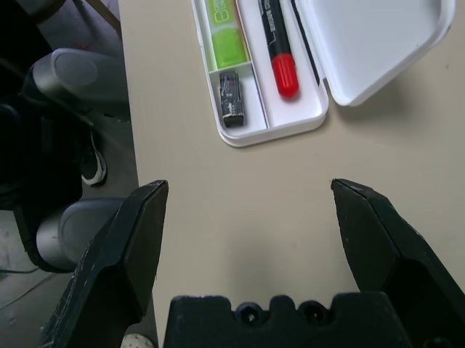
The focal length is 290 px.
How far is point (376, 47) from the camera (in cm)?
17.6
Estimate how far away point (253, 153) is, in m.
0.23
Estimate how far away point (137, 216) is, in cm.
9.0
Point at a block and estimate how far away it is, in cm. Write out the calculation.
Position in the image: (229, 94)
Opposite edges: (227, 71), (234, 126)
Span in pixels = sqrt((234 - 227)**2 + (126 - 71)**2) = 55 px
True span ~ 4.6 cm
Distance = focal length * true span / span in pixels = 290 * 4.6 / 55 = 24.3 cm
